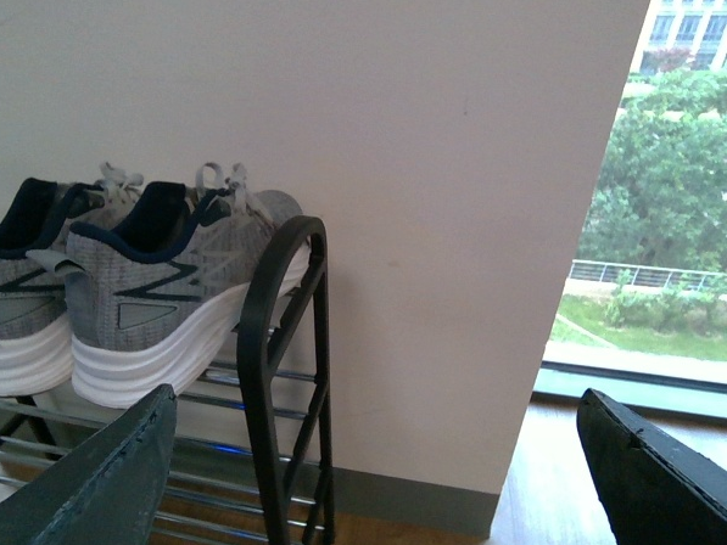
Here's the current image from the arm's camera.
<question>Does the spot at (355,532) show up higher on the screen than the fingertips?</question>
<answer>No.</answer>
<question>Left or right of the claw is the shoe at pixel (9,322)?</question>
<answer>Left, that's it.</answer>
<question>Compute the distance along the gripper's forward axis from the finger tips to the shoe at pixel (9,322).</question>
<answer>Around 168 mm to go.</answer>
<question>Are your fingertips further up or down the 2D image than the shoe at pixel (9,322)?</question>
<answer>In the 2D image, the fingertips appear further down.</answer>
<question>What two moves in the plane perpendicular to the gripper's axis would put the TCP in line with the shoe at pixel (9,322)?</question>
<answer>Move the gripper 209 mm to the left and 93 mm down.</answer>
